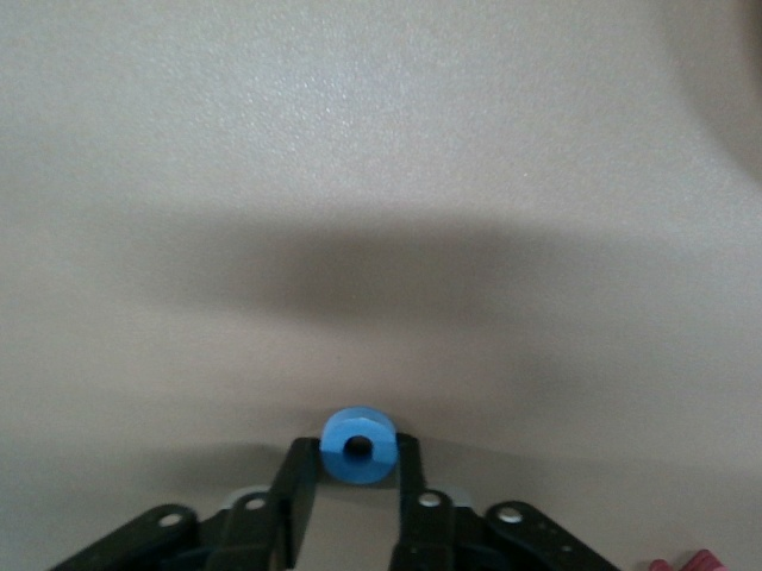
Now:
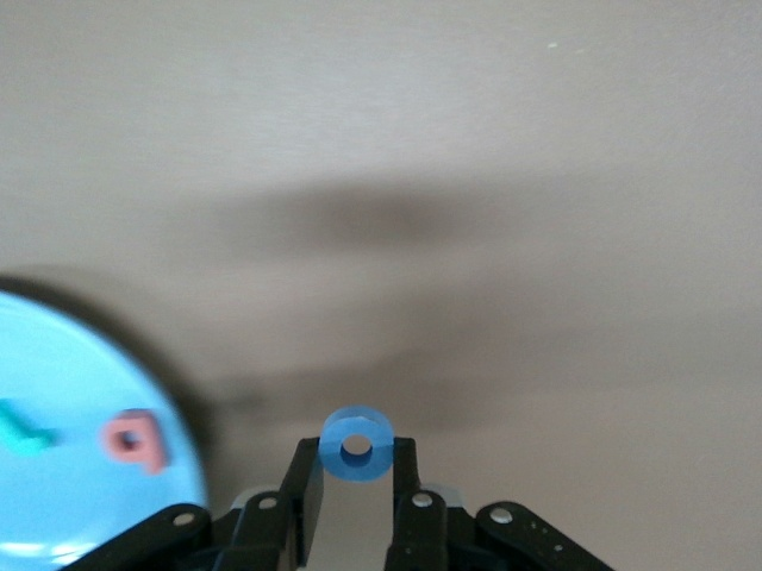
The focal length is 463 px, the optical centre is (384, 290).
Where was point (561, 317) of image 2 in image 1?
[137, 176]
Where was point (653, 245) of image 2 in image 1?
[299, 103]
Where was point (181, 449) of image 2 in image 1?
out of view
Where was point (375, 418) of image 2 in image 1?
moved
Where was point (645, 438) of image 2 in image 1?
[253, 424]
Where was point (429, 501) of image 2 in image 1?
on the gripper
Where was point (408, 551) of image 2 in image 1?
on the gripper
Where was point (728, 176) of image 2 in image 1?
[433, 25]
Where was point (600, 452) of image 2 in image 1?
[179, 425]
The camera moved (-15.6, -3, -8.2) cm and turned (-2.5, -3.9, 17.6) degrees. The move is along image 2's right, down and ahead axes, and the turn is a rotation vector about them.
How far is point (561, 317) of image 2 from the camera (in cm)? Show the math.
Same point in image 1: (137, 176)
Lens distortion: small
With the camera's turn undone = (137, 176) rotated by (2.5, 3.9, -17.6) degrees = (149, 233)
Disparity in x = 149 − 561 = -412 px
Pixels from centre = 149 − 384 = -235 px
Depth = (focal length × move right − pixels from centre × move ahead) / disparity = (463 × (-15.6) − (-235) × (-8.2)) / (-412) = (-7222.8 − 1927) / (-412) = -9149.8 / (-412) = 22.2 cm
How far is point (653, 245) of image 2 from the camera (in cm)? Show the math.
Same point in image 1: (299, 103)
Lens distortion: small
With the camera's turn undone = (299, 103) rotated by (2.5, 3.9, -17.6) degrees = (274, 112)
Disparity in x = 274 − 653 = -379 px
Pixels from centre = 274 − 384 = -110 px
Depth = (focal length × move right − pixels from centre × move ahead) / disparity = (463 × (-15.6) − (-110) × (-8.2)) / (-379) = (-7222.8 − 902) / (-379) = -8124.8 / (-379) = 21.4 cm
